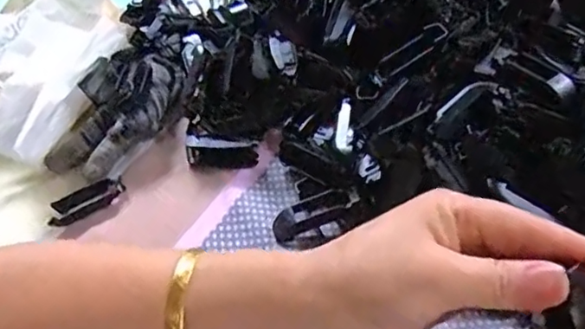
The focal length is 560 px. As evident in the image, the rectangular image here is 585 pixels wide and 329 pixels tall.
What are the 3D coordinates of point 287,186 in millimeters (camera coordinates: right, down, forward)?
(-3, 15, 374)

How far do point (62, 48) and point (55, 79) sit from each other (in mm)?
43

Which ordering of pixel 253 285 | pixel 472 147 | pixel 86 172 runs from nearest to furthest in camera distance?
pixel 253 285 → pixel 472 147 → pixel 86 172

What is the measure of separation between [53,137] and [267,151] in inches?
5.94

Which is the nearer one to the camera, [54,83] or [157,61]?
[54,83]

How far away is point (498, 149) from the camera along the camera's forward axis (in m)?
0.33

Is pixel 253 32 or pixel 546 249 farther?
pixel 253 32

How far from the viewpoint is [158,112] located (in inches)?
15.70

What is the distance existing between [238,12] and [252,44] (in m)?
0.04

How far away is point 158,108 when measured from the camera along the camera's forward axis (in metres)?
0.40

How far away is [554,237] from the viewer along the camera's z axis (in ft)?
0.75

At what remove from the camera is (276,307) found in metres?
0.24

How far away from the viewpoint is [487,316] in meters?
0.31

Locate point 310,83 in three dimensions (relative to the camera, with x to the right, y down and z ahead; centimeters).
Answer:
(1.2, -5.7, 39.3)

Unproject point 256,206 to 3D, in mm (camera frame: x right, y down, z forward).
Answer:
(-23, 27, 365)

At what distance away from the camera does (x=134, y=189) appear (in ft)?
1.24

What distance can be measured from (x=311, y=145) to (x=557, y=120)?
15.1 centimetres

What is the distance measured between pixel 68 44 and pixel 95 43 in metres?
0.02

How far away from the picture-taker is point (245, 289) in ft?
0.80

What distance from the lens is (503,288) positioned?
22.3cm

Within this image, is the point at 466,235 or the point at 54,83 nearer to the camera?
the point at 466,235

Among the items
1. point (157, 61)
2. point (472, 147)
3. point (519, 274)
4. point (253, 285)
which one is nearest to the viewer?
point (519, 274)

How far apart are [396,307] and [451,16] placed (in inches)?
9.10
